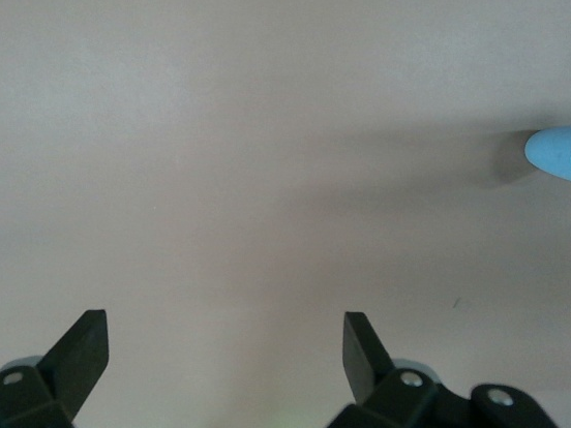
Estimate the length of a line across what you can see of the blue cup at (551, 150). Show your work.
Actual span ≈ 6.5 cm
Edges: (551, 128), (551, 174)
Span in the image = 174 − 128 = 46 px
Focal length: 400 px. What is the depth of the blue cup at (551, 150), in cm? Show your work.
Distance from the camera = focal length × actual span ÷ span in the image = 400 × 6.5 ÷ 46 = 56.5 cm
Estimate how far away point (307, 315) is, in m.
0.634
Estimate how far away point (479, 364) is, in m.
0.651
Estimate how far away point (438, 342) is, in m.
0.643
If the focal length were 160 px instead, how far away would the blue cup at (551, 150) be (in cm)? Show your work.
Distance from the camera = focal length × actual span ÷ span in the image = 160 × 6.5 ÷ 46 = 22.6 cm
